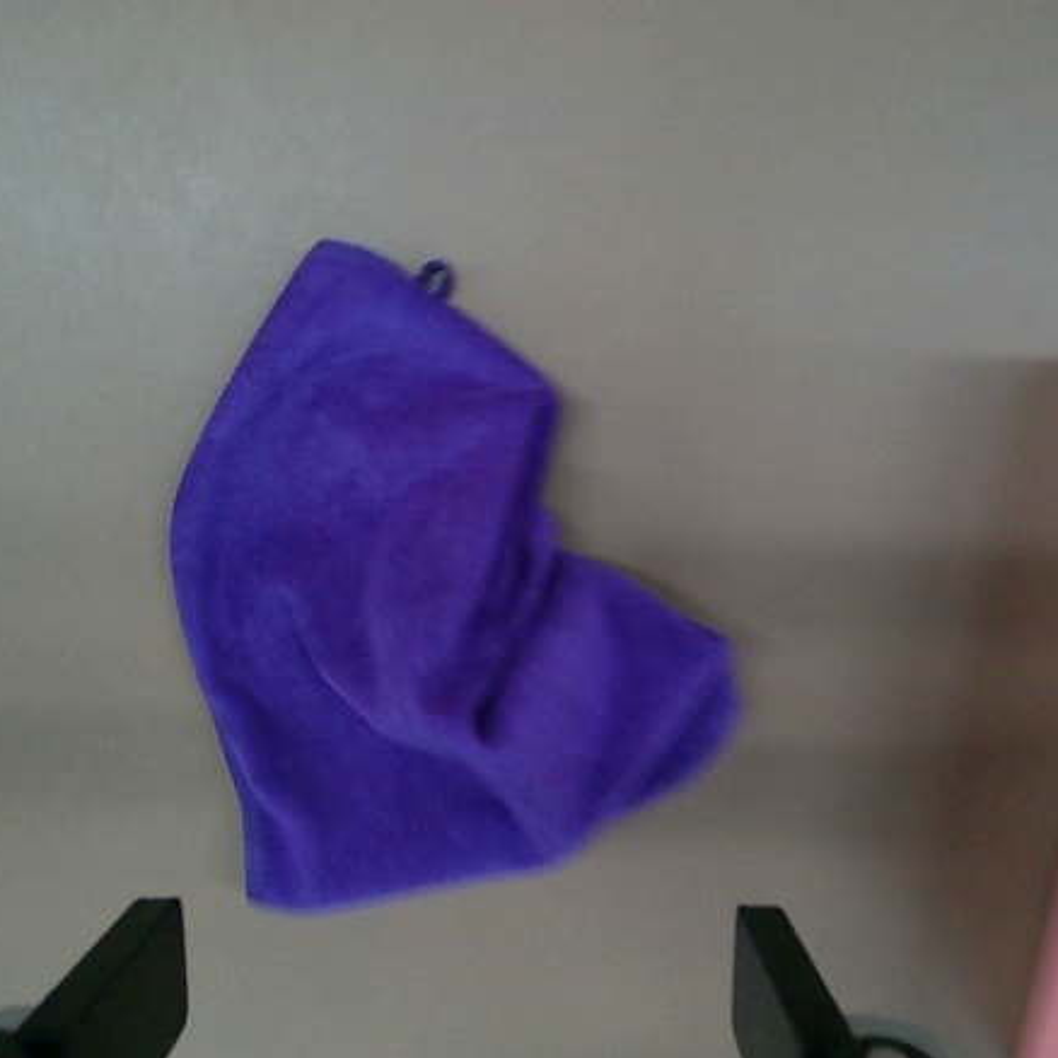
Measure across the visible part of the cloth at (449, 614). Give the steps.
Real size ≈ 22.1 cm
Edge pixels: (361, 250), (512, 870)
Size in pixels = √((512 − 361)² + (870 − 250)²) = 638 px
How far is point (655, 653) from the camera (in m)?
0.31
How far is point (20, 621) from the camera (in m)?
0.34
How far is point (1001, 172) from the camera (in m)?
0.30
